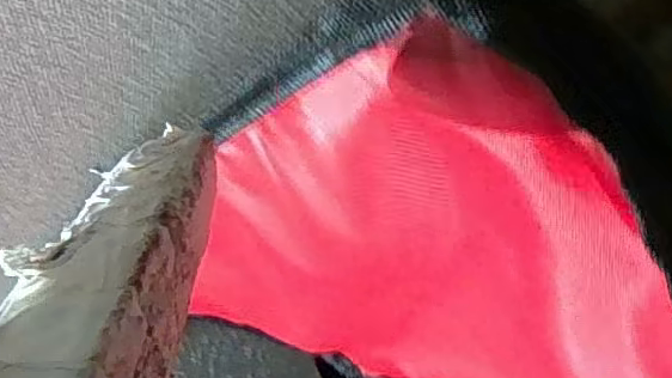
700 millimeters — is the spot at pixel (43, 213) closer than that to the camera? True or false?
True
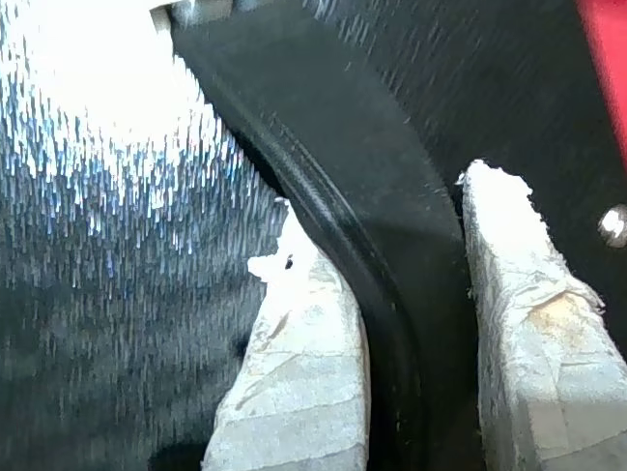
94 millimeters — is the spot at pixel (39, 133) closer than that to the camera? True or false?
False
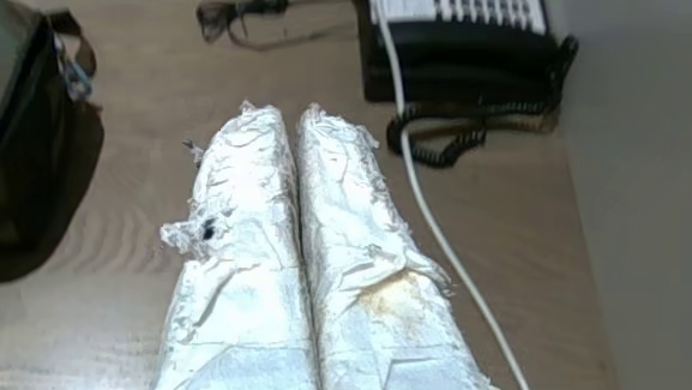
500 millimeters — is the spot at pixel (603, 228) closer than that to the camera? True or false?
False
